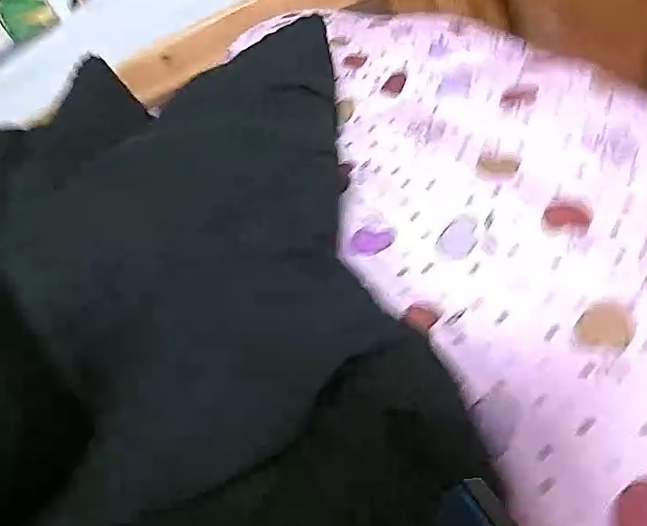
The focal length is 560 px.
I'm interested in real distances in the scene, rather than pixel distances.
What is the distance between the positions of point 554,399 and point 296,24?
253mm

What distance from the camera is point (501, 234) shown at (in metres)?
0.193

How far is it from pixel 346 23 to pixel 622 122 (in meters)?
0.252

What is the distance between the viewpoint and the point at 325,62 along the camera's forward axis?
28.1cm

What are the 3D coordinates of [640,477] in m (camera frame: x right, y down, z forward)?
(0.082, 0.049, 0.116)

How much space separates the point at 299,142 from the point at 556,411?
0.156 meters

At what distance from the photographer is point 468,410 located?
5.92 inches

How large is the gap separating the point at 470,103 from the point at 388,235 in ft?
0.301

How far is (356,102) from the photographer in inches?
12.02

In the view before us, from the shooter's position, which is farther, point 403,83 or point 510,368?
point 403,83

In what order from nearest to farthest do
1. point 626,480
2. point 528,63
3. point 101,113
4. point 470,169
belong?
point 626,480
point 470,169
point 528,63
point 101,113

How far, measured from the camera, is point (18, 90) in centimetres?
60.5

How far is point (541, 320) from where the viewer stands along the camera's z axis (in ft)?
0.533

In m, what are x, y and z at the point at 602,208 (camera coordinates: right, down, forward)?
(0.099, -0.021, 0.178)

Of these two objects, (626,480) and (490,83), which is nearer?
(626,480)

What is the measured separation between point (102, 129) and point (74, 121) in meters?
0.027

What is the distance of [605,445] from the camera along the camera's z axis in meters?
0.127

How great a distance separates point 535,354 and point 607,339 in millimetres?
23

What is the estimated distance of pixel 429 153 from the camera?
0.244 metres

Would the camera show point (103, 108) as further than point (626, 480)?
Yes

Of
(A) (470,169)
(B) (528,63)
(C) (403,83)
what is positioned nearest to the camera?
(A) (470,169)

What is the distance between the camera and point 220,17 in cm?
56.0

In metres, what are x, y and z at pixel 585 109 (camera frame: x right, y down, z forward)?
(0.114, -0.066, 0.215)
